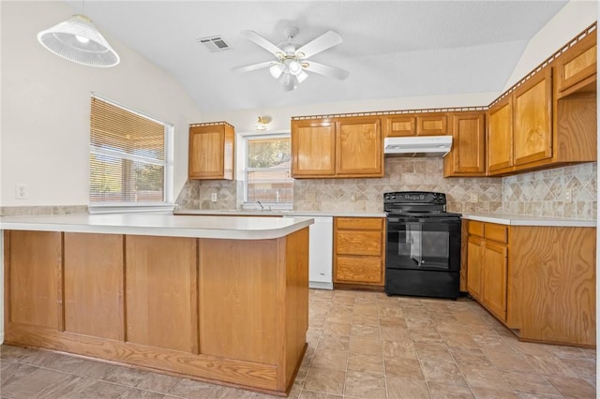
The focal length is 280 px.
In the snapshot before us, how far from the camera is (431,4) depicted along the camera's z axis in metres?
2.57

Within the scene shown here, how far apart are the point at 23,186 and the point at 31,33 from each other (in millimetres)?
1218

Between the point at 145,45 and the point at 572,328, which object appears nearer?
the point at 572,328

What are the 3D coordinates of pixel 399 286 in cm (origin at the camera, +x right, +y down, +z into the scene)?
(115, 100, 322)

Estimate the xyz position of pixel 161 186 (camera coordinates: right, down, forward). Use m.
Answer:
(-1.95, -0.18, 3.93)

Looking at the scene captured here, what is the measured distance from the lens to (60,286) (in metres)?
1.91

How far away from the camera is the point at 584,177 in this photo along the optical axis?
227cm

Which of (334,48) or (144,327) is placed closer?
(144,327)

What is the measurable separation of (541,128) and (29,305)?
4.14m

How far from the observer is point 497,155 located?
3111 millimetres

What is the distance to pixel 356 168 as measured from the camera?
3.71m

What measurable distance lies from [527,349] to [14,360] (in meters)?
3.55

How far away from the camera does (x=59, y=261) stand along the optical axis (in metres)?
1.91

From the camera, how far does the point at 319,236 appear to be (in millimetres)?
3496

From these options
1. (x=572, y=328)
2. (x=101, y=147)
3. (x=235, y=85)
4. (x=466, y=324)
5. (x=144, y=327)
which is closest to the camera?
(x=144, y=327)

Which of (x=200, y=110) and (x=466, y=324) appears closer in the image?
(x=466, y=324)

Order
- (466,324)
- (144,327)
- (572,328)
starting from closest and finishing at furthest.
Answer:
1. (144,327)
2. (572,328)
3. (466,324)

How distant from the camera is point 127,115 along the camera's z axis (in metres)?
3.27

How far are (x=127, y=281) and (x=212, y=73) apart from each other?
305cm

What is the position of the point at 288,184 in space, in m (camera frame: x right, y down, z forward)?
(-0.18, -0.24, 4.36)

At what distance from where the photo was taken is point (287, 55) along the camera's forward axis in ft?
8.45

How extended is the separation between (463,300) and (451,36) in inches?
113

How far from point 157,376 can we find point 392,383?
1.41m
